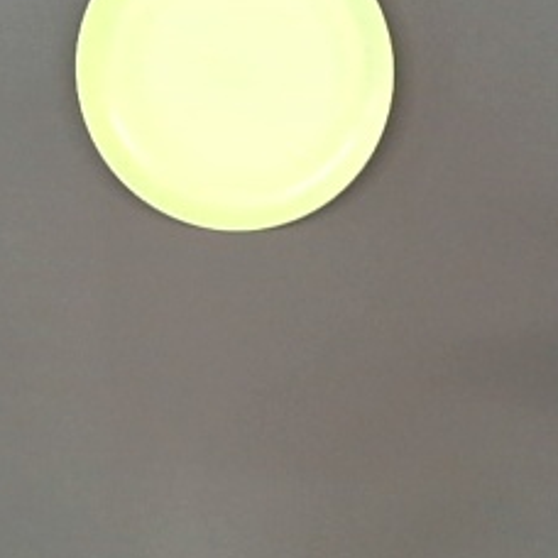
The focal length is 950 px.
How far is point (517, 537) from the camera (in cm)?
65.7
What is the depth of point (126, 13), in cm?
55.4
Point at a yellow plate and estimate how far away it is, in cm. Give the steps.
Location: (233, 62)
Edge pixels: (77, 69), (392, 69)
Apparent size = 392 − 77 = 315 px
Real size ≈ 18.5 cm
Depth = focal length × real size ÷ apparent size = 950 × 18.5 ÷ 315 = 55.8 cm
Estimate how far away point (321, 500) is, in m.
0.652
